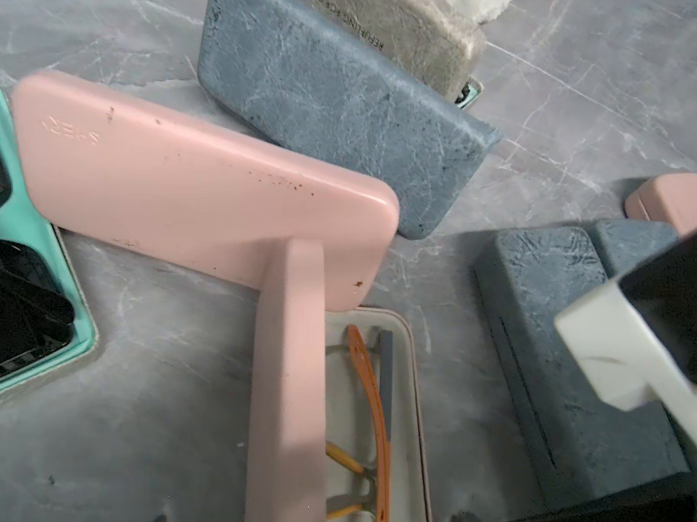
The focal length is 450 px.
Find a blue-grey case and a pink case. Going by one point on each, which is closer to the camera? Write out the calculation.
Blue-grey case: at (293, 74), depth: about 22.9 cm
Pink case: at (141, 177), depth: about 19.0 cm
Compare the depths: 19.0 < 22.9
Answer: pink case
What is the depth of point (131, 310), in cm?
22.5
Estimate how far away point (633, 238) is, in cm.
27.0
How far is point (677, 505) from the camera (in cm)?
13.7
